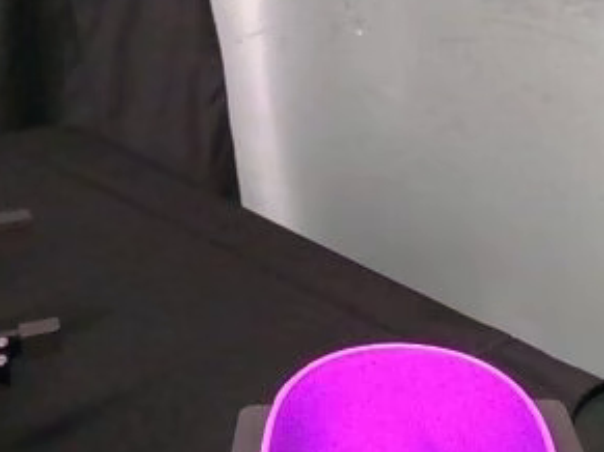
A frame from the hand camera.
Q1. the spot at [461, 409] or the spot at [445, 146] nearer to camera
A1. That's the spot at [461, 409].

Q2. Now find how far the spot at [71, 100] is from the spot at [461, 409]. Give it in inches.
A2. Looks like 34.3 inches.

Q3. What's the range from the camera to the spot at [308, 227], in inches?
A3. 45.6 inches or so.

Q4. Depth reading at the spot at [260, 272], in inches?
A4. That's 24.4 inches.

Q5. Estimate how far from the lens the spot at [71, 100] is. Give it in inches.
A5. 37.8 inches or so.

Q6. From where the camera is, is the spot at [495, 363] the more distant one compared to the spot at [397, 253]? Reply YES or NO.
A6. NO

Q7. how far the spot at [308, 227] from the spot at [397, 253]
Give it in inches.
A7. ~6.6 inches

